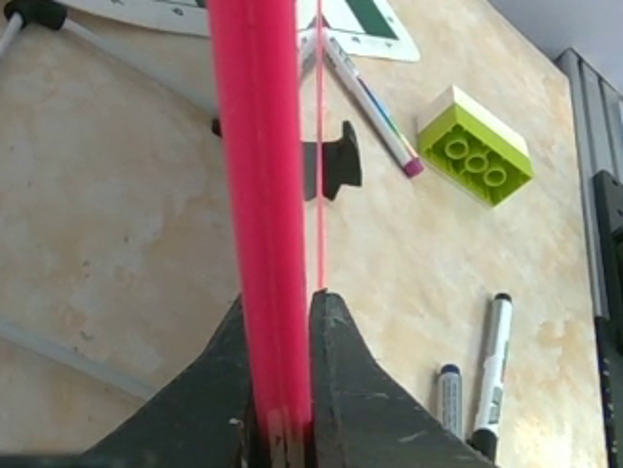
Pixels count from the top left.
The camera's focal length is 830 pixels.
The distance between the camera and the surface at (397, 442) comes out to 9 centimetres.
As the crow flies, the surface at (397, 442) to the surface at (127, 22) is 32 centimetres.
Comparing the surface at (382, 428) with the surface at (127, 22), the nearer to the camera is the surface at (382, 428).
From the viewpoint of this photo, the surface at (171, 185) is 33 centimetres away.
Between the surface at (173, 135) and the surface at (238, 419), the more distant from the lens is the surface at (173, 135).
